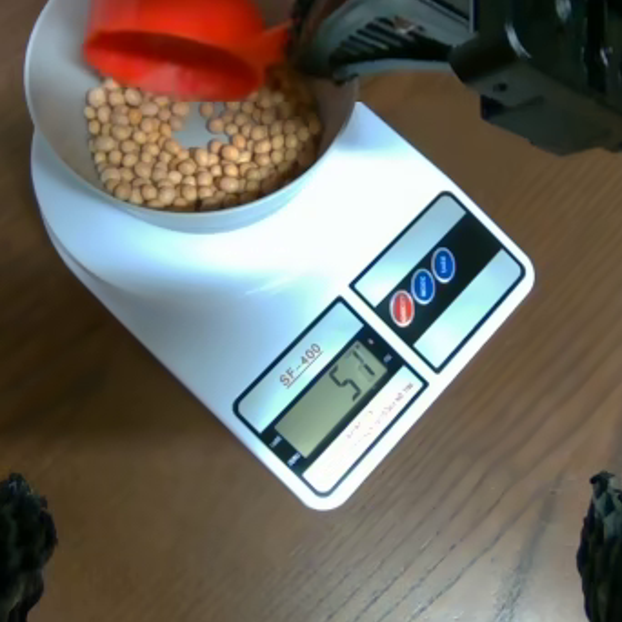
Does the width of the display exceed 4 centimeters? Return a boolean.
False
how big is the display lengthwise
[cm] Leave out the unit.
5.1
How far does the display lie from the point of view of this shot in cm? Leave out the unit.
25.5
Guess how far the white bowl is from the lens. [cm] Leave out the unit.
22.1
